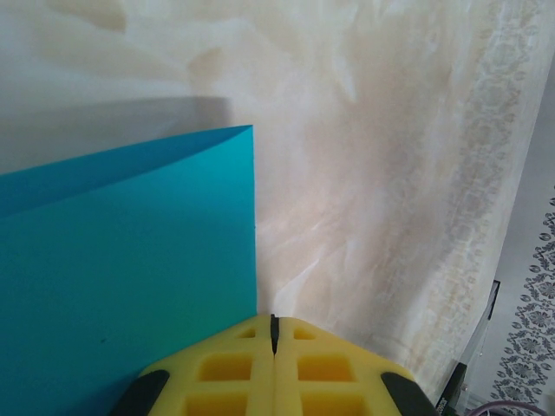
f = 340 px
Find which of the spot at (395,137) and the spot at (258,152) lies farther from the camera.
The spot at (395,137)

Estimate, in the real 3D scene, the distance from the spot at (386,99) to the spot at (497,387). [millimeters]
Around 838mm

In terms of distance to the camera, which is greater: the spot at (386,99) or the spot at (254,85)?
The spot at (386,99)

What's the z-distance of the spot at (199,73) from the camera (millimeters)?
Around 61mm

